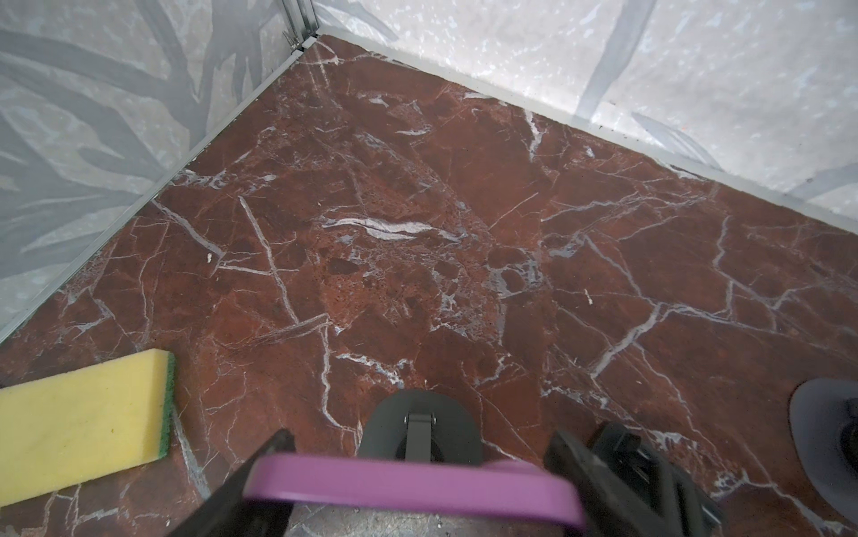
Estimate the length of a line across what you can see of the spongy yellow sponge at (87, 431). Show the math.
Actual size ≈ 7.4 cm
Opposite edges: (71, 371), (99, 477)
Size in the image = √((99 − 71)² + (477 − 371)²) = 110 px
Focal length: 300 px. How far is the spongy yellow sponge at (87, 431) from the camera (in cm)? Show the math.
Depth = focal length × actual size / size in the image = 300 × 7.4 / 110 = 20.2 cm
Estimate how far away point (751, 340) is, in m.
0.222
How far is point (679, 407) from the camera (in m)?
0.207
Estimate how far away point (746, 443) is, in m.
0.198
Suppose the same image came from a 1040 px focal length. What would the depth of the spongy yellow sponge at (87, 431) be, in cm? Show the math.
Depth = focal length × actual size / size in the image = 1040 × 7.4 / 110 = 70.0 cm
